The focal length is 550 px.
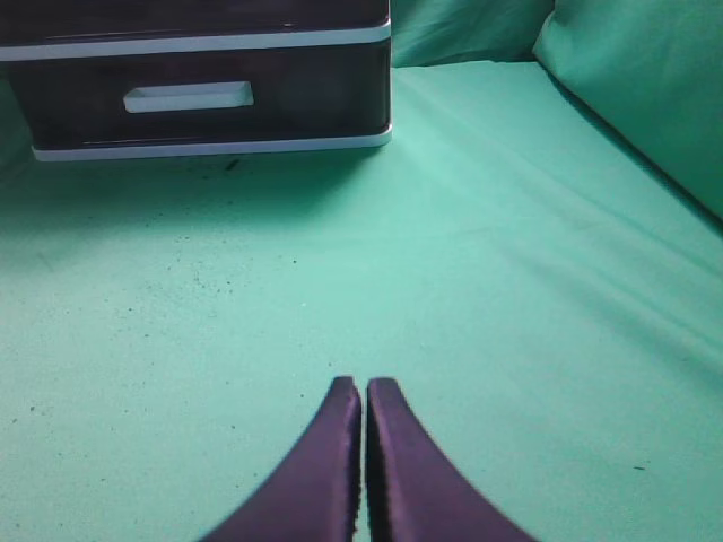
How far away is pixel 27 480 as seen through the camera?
25.7 cm

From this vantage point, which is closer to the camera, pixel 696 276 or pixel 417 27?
pixel 696 276

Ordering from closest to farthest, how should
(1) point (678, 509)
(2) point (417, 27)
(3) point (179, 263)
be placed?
(1) point (678, 509)
(3) point (179, 263)
(2) point (417, 27)

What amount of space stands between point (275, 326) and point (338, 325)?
3.7cm

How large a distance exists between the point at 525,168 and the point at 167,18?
30.1 centimetres

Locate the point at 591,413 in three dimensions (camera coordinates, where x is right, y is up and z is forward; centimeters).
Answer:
(10.7, -7.7, 26.4)

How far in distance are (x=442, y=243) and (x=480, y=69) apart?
314 mm

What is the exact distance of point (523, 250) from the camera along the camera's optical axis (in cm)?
36.2

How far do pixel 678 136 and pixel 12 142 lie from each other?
575 millimetres

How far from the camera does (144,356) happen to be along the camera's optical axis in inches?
12.29

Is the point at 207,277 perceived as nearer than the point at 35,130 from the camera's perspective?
Yes

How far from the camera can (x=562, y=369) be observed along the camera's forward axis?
0.28m

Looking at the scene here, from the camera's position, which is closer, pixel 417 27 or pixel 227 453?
pixel 227 453

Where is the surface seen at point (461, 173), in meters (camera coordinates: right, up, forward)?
(0.077, 0.061, 0.441)

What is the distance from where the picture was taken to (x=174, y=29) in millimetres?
433

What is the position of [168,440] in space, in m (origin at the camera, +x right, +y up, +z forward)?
(-0.094, -0.092, 0.268)

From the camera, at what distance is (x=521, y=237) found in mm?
372

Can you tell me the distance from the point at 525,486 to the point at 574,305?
0.12 metres

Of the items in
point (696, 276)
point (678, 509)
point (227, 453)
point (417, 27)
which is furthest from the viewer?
point (417, 27)

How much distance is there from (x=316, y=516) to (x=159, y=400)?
0.24m

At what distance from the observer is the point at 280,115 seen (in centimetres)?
47.4

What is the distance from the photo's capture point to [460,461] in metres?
0.25

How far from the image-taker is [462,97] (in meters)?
0.55
